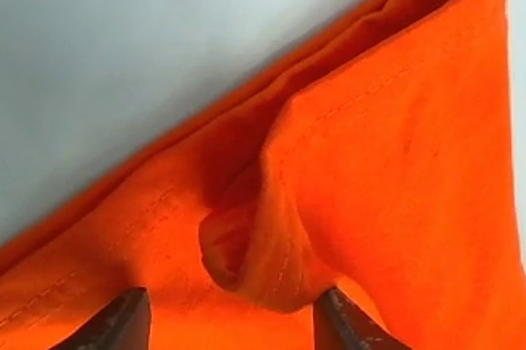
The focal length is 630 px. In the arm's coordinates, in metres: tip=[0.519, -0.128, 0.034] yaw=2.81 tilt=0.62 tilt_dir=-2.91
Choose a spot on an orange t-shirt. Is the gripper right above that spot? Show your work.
Orange t-shirt: at (350, 168)
Spot straight below the gripper: (228, 297)
Error right in the image ≈ 0.046 m
Error up in the image ≈ 0.016 m
Image right, in the arm's axes = (cos(yaw), sin(yaw)) = (cos(2.81), sin(2.81)) = (-0.946, 0.326)
Image up, in the arm's axes = (-sin(yaw), cos(yaw)) = (-0.326, -0.946)
Move = error right × image right + error up × image up = 0.046 × (-0.946, 0.326) + 0.016 × (-0.326, -0.946) = (-0.049, 0.000) m
New position = tip + move = (0.519, -0.128) + (-0.049, 0.000) = (0.470, -0.128) m
Distance to move = √((-0.049)² + 0.000²) = 0.049 m
Lined up (within 0.02 m)? 0.049 ≥ 0.02, so no
